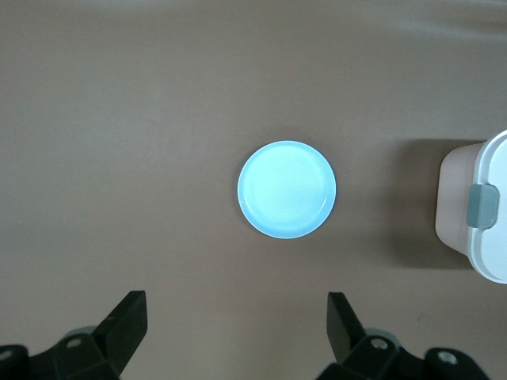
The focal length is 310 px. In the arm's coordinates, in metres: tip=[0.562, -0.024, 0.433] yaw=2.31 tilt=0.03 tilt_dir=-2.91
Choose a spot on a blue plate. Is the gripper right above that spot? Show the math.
Blue plate: pixel (286, 182)
Going straight down, the gripper lands at: (248, 212)
Gap right in the picture: about 0.075 m
Gap up in the picture: about 0.054 m
Picture right, in the arm's axes = (cos(yaw), sin(yaw)) = (cos(2.31), sin(2.31)) = (-0.674, 0.739)
Picture up, in the arm's axes = (-sin(yaw), cos(yaw)) = (-0.739, -0.674)
Move = gap right * picture right + gap up * picture up = 0.075 * (-0.674, 0.739) + 0.054 * (-0.739, -0.674) = (-0.090, 0.019) m
Goal = tip + move = (0.562, -0.024) + (-0.090, 0.019) = (0.472, -0.005) m
Distance to move = sqrt((-0.090)^2 + 0.019^2) = 0.092 m
Lined up (within 0.02 m)? 0.092 >= 0.02, so no
